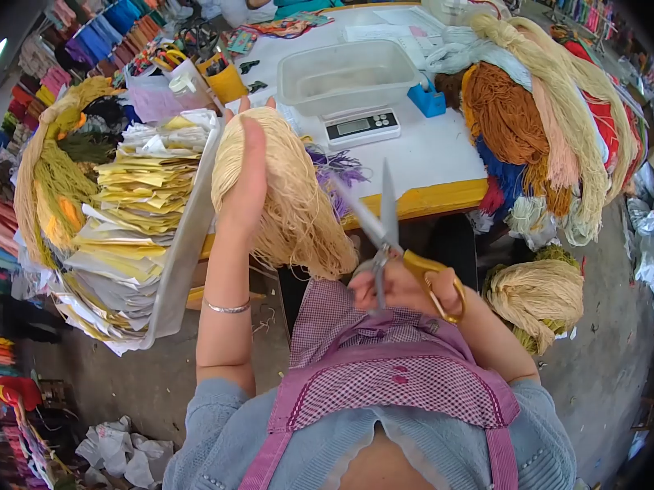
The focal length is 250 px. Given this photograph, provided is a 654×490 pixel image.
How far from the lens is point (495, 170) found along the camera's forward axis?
1.277 ft

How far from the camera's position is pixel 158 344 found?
105.7 cm

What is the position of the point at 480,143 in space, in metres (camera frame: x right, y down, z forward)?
(0.299, -0.196, 0.396)

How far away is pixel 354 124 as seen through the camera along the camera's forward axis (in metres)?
0.470

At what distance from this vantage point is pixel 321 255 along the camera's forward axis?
439 millimetres

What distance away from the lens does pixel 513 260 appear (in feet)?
2.898

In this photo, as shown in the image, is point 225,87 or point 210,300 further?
point 225,87

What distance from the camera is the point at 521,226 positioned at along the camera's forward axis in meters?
0.419

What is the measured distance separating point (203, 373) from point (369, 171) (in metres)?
0.446

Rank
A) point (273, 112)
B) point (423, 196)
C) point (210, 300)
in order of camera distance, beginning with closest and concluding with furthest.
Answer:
point (273, 112) < point (210, 300) < point (423, 196)

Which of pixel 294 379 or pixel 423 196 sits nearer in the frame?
pixel 294 379

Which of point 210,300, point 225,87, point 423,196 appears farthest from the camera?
point 225,87

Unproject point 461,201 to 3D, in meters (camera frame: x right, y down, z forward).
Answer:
(0.249, -0.080, 0.419)

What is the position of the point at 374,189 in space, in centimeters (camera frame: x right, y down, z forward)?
(8.6, -10.1, 45.1)

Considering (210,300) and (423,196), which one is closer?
(210,300)

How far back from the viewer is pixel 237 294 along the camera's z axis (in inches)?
11.31

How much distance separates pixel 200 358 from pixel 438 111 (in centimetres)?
63.9

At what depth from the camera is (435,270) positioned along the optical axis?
0.844 feet

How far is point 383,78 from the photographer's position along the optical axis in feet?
1.538

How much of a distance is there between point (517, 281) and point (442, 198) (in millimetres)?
483

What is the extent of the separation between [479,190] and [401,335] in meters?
0.312

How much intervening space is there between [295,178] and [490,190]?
1.224 feet

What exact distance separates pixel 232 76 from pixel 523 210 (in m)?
0.733
